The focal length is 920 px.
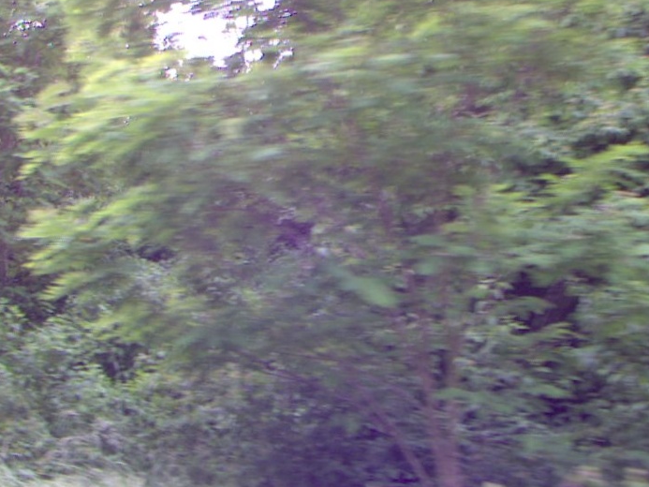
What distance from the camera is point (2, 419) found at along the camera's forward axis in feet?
22.8

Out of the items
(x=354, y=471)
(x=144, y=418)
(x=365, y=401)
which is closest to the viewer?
(x=365, y=401)

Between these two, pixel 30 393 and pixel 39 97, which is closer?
pixel 39 97

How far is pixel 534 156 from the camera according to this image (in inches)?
139

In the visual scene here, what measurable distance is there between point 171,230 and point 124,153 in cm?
69

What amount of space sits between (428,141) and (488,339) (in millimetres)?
3473

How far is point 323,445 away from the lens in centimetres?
629

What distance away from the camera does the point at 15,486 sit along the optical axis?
17.7ft

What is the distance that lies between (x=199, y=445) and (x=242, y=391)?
2157mm

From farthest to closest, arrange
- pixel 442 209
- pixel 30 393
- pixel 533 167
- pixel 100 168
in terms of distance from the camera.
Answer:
pixel 30 393
pixel 100 168
pixel 442 209
pixel 533 167

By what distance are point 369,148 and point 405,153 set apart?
0.67m

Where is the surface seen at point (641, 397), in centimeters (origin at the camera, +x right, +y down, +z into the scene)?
(198, 94, 579)

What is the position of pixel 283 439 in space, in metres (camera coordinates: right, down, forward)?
(-0.29, 1.31, 6.31)

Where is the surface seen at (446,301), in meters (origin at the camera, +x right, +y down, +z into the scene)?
(0.63, 0.29, 4.85)

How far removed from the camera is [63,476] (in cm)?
660

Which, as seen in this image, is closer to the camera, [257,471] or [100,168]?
[100,168]

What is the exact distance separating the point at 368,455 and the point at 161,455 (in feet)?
5.61

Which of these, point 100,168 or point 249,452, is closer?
point 100,168

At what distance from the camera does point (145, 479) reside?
6.75 metres

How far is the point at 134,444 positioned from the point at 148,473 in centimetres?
28

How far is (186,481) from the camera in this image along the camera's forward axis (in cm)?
678

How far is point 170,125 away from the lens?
3.51 metres

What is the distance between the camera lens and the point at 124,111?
3.57 meters
